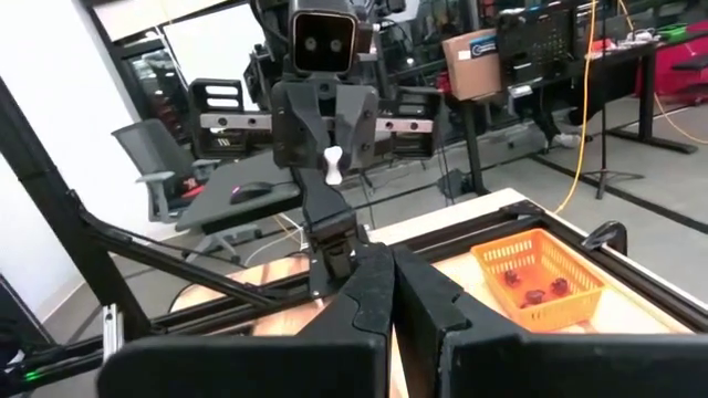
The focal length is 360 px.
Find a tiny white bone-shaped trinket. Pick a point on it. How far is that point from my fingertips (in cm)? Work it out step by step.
Where the fingertips would meet: pixel (395, 259), depth ≈ 10.9 cm
Tiny white bone-shaped trinket: pixel (330, 164), depth ≈ 20.7 cm
Ahead = object depth - fingertip depth = 20.7 - 10.9 = 9.8 cm
Right of the fingertips ≈ -2.8 cm
Down from the fingertips ≈ -3.8 cm
Distance = sqrt(ahead^2 + right^2 + down^2) = sqrt(9.8^2 + (-2.8)^2 + (-3.8)^2) = 10.9 cm
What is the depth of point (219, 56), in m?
2.907
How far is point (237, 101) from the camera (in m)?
0.257
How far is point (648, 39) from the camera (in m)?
2.307
